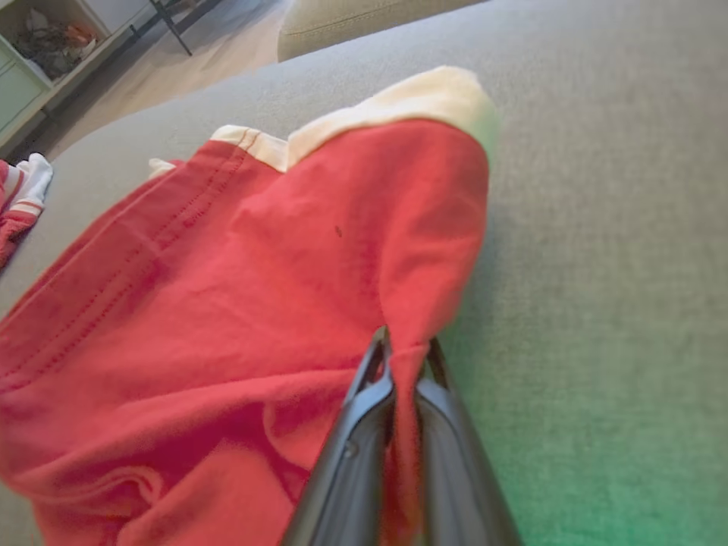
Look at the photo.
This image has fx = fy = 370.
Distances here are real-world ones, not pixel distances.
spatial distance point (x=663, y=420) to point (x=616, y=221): 2.5 inches
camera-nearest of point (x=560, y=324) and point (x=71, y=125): Point (x=560, y=324)
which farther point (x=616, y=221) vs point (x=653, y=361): Point (x=616, y=221)
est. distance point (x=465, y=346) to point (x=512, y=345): 0.6 inches
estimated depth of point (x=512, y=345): 4.5 inches
